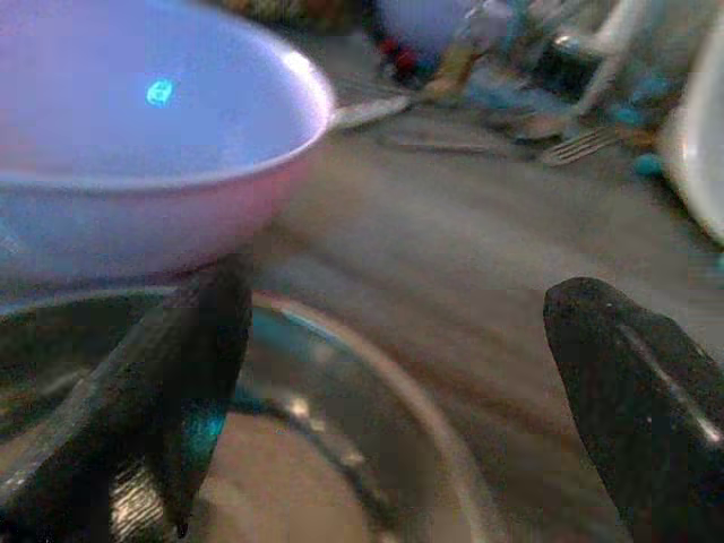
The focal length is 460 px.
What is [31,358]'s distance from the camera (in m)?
0.106

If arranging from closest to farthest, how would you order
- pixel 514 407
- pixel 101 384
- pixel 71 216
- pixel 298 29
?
pixel 101 384 → pixel 71 216 → pixel 514 407 → pixel 298 29

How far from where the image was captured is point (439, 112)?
341 millimetres

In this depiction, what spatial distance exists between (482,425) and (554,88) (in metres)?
0.365

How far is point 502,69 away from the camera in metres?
0.413

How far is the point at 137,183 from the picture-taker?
9.5cm

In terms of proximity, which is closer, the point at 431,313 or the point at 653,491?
the point at 653,491

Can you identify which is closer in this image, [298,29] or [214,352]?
[214,352]

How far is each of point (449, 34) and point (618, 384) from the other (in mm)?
371

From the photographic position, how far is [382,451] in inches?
4.61

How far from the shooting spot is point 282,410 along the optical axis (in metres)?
0.126

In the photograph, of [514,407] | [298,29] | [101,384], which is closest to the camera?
[101,384]

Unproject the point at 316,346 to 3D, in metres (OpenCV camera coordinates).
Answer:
(-0.013, 0.023, 0.127)

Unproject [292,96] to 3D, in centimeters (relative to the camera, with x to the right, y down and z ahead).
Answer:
(-2.5, -6.2, 16.9)

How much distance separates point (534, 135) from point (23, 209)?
0.337 metres

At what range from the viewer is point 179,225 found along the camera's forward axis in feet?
0.355

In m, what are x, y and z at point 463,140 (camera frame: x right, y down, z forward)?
(0.070, -0.085, 0.315)

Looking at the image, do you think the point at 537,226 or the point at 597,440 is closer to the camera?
the point at 597,440

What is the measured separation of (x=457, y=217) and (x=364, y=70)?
0.182 m

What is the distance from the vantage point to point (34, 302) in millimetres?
105

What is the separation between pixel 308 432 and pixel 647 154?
1.291 ft

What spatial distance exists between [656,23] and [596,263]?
12.18 inches

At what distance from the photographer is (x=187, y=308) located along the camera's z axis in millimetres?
73
